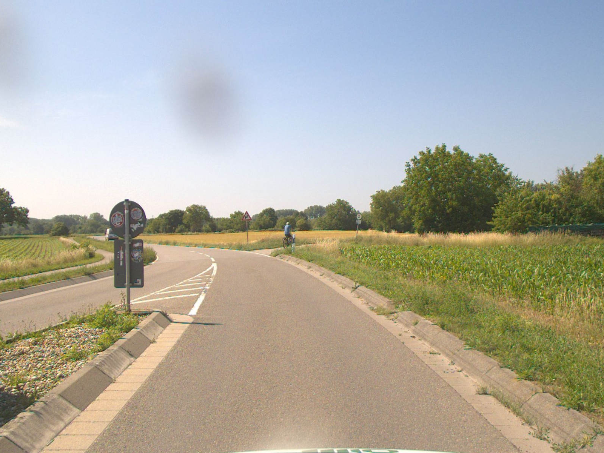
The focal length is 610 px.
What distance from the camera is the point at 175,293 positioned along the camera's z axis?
13988 mm

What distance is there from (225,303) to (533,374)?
7.55m

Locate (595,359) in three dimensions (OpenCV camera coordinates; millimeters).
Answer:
(3050, 1318, 6262)

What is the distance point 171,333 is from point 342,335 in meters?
2.43

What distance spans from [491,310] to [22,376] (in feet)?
21.8

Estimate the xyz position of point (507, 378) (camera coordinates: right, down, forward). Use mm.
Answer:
(1949, 1372, 5750)

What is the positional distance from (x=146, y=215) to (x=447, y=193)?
6032 cm

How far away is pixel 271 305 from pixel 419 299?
321cm

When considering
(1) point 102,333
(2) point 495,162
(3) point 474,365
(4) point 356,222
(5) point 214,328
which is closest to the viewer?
(3) point 474,365

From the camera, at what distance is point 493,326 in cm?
798

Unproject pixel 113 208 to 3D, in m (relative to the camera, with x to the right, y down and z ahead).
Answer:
(-3.05, -0.28, 9.93)

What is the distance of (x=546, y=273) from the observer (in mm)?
17200

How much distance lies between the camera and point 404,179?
74.4 m

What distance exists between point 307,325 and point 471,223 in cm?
6139

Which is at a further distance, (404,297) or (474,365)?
(404,297)

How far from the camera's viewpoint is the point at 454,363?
22.6 ft

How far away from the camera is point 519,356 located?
6138mm

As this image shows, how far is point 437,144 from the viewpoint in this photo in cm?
7121

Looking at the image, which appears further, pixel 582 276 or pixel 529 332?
pixel 582 276

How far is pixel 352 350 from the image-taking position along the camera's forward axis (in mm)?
7528

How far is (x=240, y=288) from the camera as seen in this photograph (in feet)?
50.1

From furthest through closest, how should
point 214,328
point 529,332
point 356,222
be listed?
1. point 356,222
2. point 214,328
3. point 529,332

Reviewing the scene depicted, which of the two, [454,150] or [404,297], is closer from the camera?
[404,297]
